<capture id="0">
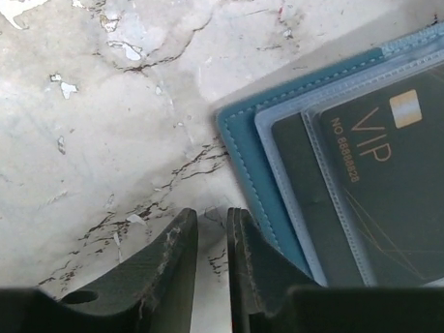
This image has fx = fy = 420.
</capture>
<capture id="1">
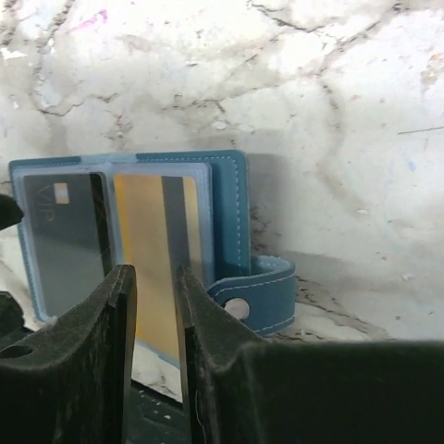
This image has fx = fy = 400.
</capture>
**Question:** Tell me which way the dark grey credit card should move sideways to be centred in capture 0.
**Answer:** left

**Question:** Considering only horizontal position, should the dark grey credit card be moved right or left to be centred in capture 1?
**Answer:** right

